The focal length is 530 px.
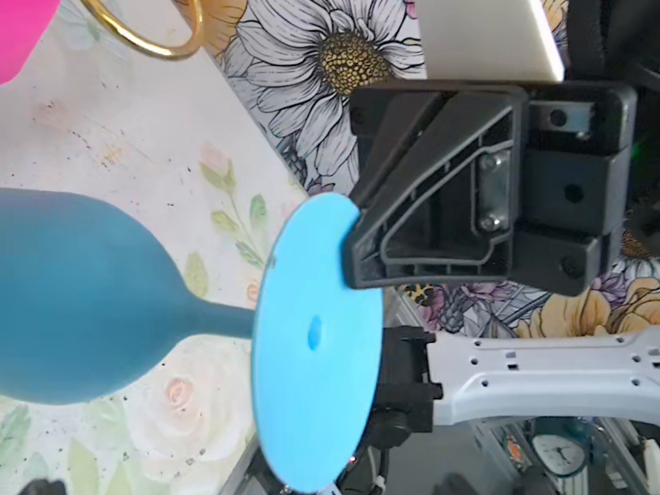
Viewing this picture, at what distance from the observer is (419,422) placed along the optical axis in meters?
0.482

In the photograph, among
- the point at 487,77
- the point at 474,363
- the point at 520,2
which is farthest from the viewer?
the point at 474,363

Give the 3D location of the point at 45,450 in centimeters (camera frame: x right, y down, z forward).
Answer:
(-20.0, 13.2, 36.0)

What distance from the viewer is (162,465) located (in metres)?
0.428

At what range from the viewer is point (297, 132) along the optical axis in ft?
2.628

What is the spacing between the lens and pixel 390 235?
17.4 centimetres

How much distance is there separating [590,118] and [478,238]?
5.2 centimetres

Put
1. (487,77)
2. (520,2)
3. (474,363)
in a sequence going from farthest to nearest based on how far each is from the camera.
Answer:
1. (474,363)
2. (487,77)
3. (520,2)

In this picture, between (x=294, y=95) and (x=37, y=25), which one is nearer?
(x=37, y=25)

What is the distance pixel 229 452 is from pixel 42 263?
356mm

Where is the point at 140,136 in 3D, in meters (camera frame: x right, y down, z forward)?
(-0.205, -0.112, 0.545)

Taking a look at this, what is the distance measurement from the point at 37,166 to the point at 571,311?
68.7cm

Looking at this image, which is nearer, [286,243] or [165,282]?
[286,243]

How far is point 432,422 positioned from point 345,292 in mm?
348

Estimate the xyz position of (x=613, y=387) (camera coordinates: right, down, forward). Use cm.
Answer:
(21.6, 10.0, 46.9)

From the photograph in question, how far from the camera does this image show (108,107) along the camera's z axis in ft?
1.723

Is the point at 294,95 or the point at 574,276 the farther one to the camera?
the point at 294,95

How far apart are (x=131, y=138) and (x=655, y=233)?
45.0 cm

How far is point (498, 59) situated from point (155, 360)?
0.159 metres

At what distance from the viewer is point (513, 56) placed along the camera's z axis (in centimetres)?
20.2

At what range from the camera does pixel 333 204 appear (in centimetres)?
15.6

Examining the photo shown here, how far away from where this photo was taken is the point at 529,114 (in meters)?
0.202

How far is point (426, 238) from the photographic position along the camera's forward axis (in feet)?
0.679
